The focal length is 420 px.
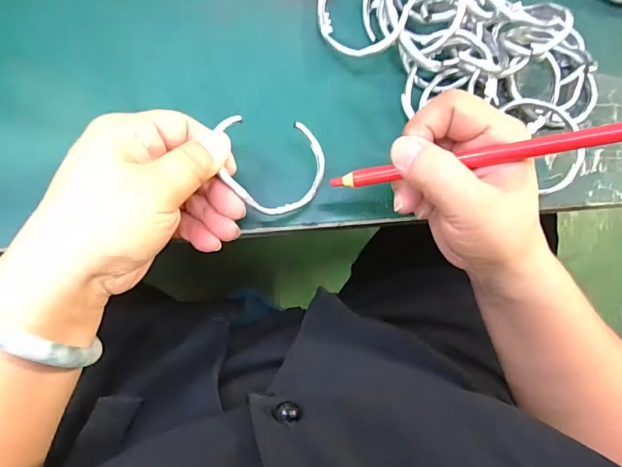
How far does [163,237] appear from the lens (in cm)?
20.9

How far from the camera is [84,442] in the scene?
254 mm

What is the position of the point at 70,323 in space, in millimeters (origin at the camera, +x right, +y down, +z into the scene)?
(-113, 44, 202)

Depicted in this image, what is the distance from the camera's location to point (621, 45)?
313 millimetres

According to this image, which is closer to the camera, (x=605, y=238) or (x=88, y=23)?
(x=88, y=23)

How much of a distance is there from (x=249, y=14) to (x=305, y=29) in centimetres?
3.8

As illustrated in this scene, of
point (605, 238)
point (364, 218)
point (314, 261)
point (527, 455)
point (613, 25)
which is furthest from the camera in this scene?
point (605, 238)

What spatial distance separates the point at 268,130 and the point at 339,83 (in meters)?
0.058

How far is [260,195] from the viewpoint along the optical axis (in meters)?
0.271

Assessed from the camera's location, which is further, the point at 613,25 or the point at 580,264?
the point at 580,264

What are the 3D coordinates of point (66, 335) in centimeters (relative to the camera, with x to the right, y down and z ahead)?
(-11.5, 4.9, 20.2)

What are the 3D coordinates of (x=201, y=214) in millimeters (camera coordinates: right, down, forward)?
(-61, -9, 245)

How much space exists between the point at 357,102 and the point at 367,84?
0.015m

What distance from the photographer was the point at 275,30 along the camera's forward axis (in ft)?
0.961

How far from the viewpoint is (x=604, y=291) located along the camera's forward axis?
41.77 inches

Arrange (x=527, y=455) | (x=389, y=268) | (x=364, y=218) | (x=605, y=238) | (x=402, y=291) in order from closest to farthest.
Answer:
1. (x=527, y=455)
2. (x=364, y=218)
3. (x=402, y=291)
4. (x=389, y=268)
5. (x=605, y=238)

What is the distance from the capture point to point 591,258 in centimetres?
105.5

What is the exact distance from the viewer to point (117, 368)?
34.1cm

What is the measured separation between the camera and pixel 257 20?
293mm

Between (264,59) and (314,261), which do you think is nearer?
(264,59)

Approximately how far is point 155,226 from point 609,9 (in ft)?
1.160

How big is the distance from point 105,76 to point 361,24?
16.8cm

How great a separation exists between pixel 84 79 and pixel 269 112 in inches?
4.44
